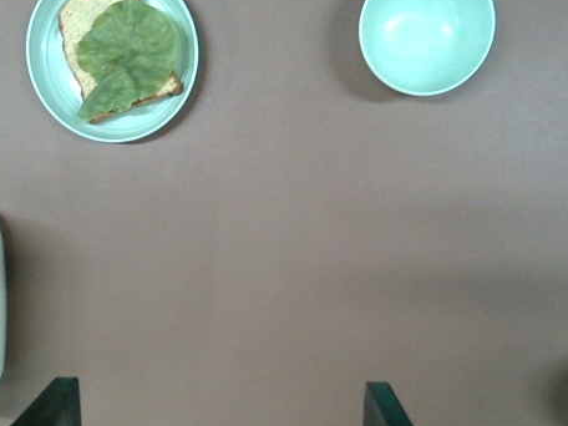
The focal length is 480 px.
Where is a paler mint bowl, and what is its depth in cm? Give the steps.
Position in the image: (427, 15)
Endpoints: (359, 26), (493, 26)
Size in pixels = 493 - 359 = 134 px
Real size ~ 13.5 cm
Depth = focal length * real size / size in pixels = 480 * 13.5 / 134 = 48.4 cm
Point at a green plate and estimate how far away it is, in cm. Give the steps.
Position in the image: (54, 82)
Endpoints: (26, 51), (198, 51)
Size in pixels = 198 - 26 = 172 px
Real size ~ 19.9 cm
Depth = focal length * real size / size in pixels = 480 * 19.9 / 172 = 55.5 cm
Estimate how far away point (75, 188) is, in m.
0.597
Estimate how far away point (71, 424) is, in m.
0.145
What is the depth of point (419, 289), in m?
0.586
